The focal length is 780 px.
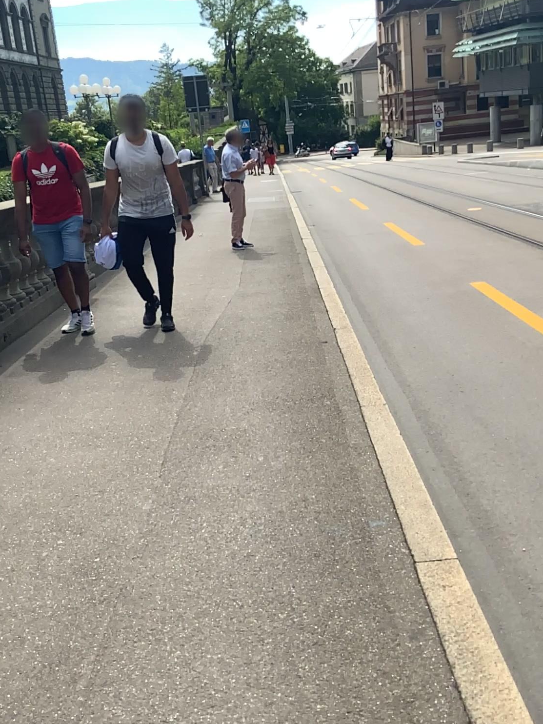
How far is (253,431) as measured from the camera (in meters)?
4.23

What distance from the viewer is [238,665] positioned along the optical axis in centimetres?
231

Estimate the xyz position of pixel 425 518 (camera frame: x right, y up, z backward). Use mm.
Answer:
(609, -619, -3096)

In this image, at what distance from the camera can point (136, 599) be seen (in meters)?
2.69

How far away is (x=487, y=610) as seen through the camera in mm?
2613

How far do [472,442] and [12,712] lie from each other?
2643 millimetres

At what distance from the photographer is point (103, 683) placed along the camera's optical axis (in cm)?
227

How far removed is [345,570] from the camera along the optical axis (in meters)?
2.78

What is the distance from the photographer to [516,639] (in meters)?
2.44

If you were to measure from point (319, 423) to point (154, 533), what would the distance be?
137cm

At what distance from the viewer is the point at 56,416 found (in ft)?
15.4

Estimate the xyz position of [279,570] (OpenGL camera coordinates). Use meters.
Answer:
(0.03, -0.74, -2.82)

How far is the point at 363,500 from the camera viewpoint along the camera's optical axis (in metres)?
3.31

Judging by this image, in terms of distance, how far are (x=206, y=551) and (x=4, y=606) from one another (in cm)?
72

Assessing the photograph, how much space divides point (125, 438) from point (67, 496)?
29.0 inches

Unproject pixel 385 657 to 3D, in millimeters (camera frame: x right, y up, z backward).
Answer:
(328, -850, -2285)
